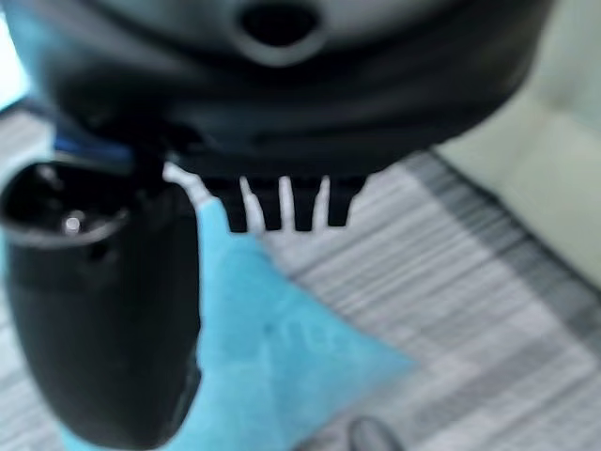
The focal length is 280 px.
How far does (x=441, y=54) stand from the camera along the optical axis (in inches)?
1.81

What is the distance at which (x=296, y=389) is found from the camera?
0.304 m

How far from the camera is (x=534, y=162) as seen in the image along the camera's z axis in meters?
0.328

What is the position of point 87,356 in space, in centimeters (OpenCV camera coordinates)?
(-4.5, 2.6, 6.0)

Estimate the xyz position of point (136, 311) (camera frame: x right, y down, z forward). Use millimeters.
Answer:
(-35, 16, 61)

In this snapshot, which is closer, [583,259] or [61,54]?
[61,54]

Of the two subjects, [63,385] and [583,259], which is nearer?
[63,385]

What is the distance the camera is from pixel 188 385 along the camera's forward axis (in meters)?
0.085

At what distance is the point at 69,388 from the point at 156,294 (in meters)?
0.029

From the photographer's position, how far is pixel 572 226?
1.081 feet

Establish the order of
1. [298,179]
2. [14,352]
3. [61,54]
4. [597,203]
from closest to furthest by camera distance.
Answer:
[61,54], [298,179], [597,203], [14,352]

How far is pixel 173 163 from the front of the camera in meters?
0.068

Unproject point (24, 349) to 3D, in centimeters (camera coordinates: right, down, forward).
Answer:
(-5.9, 2.5, 6.1)

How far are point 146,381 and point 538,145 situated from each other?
41.1 cm

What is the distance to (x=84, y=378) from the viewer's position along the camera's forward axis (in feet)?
0.206

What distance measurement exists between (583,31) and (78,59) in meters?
0.346

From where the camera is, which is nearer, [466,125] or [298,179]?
[466,125]

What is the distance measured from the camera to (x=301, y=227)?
12.6 cm

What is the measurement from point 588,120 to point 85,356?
389mm

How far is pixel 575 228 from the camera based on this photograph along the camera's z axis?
1.074ft

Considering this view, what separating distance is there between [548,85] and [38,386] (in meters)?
0.406

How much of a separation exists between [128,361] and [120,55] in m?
0.061

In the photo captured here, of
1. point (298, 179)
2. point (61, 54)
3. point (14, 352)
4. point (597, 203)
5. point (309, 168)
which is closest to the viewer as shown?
point (61, 54)
